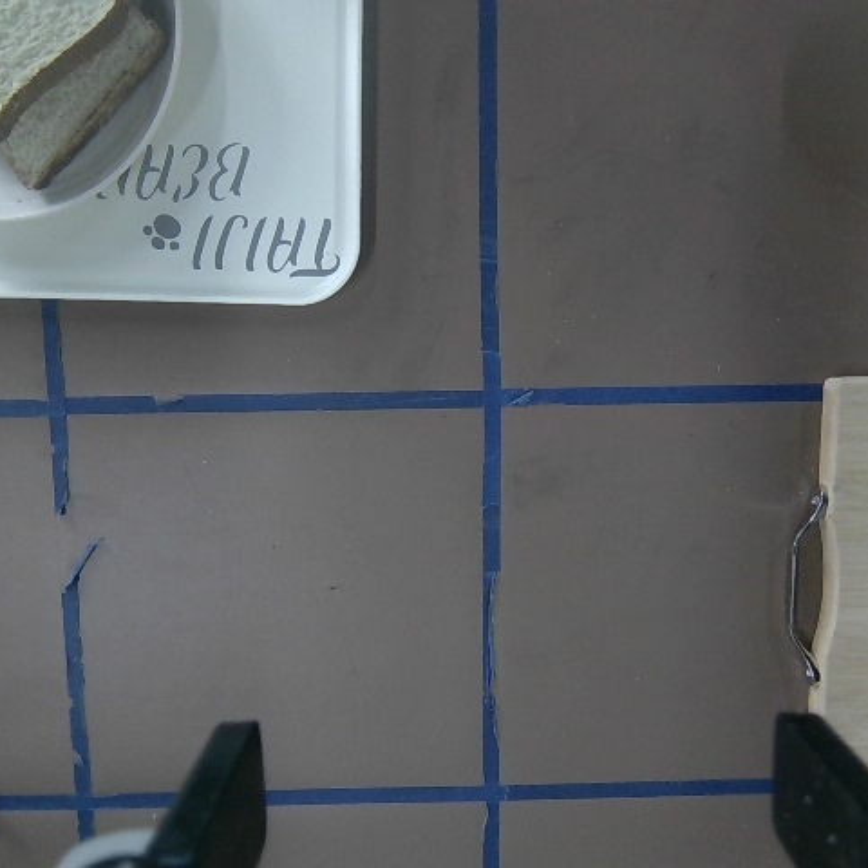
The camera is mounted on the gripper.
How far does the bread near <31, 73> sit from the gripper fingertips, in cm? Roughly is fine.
Roughly 38 cm.

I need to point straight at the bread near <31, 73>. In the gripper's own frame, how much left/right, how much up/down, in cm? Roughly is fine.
Left 20 cm, up 20 cm.

